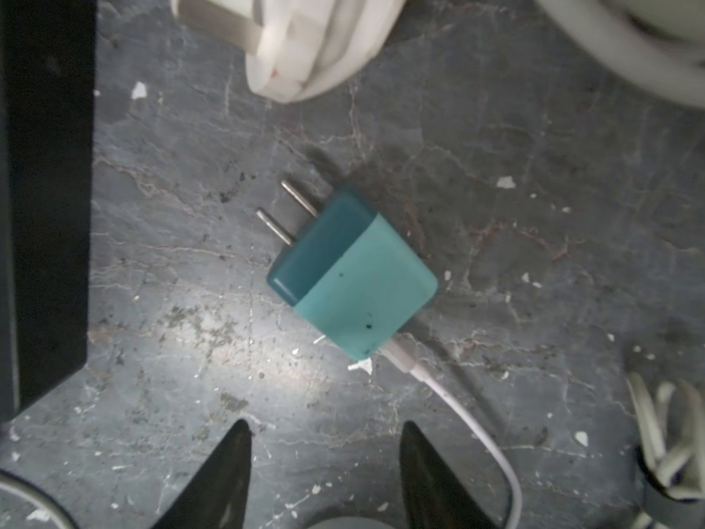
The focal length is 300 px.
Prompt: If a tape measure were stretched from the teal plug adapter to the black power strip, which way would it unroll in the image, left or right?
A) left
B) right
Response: A

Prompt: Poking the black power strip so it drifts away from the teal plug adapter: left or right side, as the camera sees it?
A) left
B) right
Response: B

